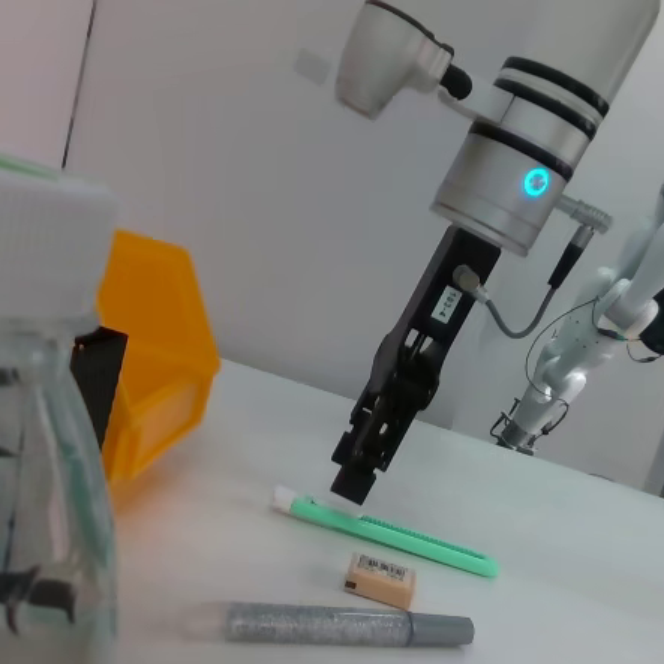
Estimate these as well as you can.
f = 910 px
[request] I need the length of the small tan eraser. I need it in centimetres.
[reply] 3.1
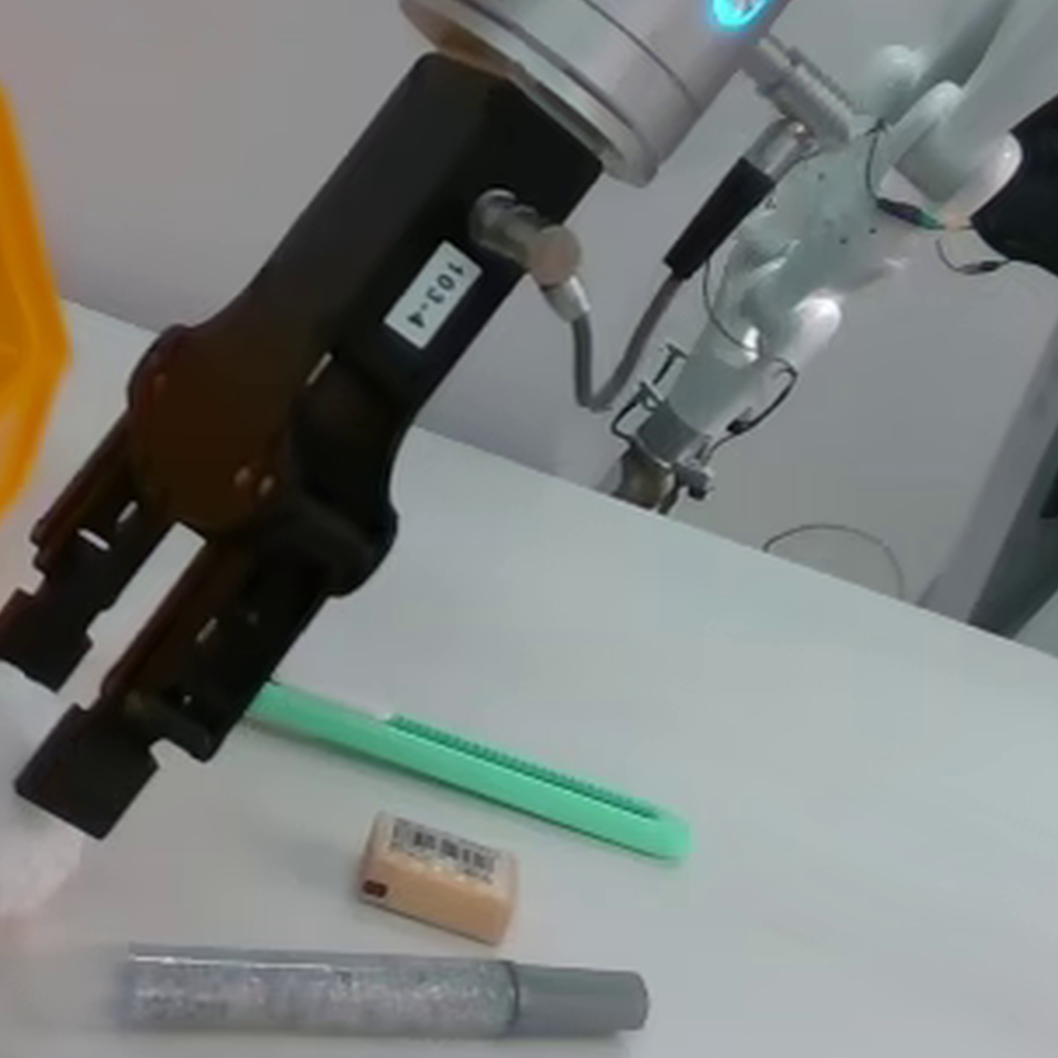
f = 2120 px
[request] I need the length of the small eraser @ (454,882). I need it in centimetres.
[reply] 3.2
